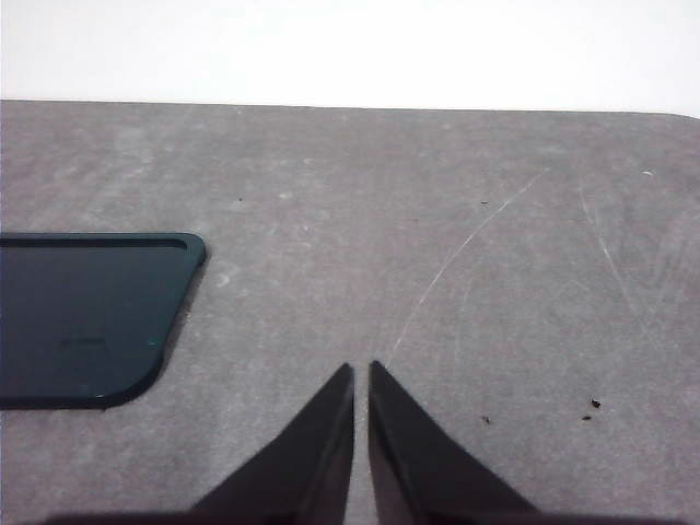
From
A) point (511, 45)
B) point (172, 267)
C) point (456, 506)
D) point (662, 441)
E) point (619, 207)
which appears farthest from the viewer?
point (511, 45)

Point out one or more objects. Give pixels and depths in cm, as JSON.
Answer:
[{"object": "dark plate", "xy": [88, 312], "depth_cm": 31.0}]

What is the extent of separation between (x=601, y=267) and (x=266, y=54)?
1.631ft

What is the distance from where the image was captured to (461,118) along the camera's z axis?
0.673 meters

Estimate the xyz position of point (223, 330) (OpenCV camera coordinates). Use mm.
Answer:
(-84, 43, 306)

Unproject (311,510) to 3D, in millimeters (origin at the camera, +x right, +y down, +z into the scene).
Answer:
(-7, 36, 71)

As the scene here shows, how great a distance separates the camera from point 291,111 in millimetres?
677

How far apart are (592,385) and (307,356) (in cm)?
16.2

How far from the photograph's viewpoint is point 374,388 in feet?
0.345

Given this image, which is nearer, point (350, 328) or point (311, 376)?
point (311, 376)

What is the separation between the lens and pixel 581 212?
1.495ft

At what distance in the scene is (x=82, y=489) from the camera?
21.7cm

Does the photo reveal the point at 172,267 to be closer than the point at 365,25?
Yes

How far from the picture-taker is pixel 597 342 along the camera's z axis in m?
0.310

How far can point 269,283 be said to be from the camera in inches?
13.70

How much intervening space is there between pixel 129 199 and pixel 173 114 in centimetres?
24.6

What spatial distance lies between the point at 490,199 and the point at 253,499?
43.7 centimetres

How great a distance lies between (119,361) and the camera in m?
0.276
